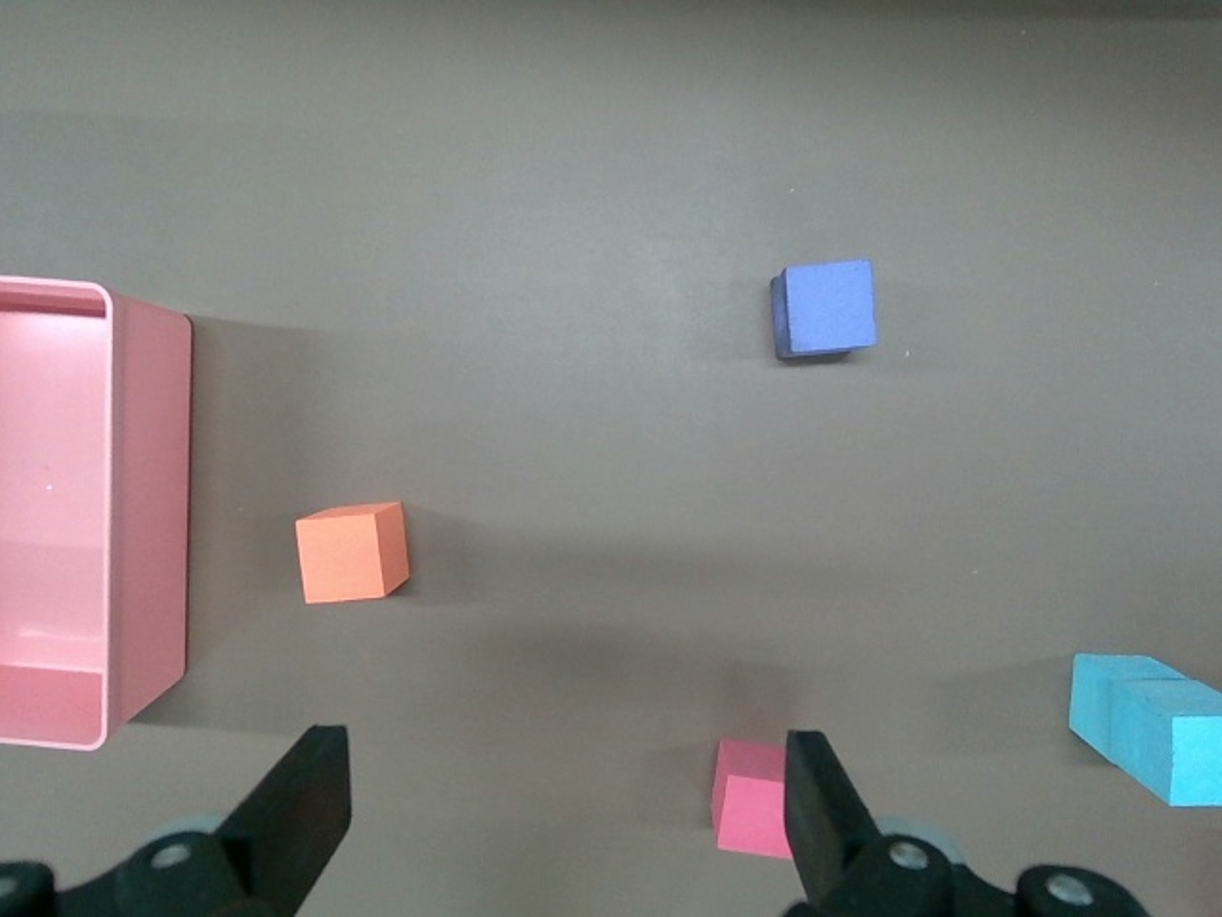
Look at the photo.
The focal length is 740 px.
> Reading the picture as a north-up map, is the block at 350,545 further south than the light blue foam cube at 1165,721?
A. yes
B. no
B.
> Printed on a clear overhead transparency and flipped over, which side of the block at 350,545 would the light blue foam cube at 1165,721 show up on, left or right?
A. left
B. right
A.
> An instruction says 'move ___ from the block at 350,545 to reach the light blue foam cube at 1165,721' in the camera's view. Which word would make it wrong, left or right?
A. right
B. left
B.
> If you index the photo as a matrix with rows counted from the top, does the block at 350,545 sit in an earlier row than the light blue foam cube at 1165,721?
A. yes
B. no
A.
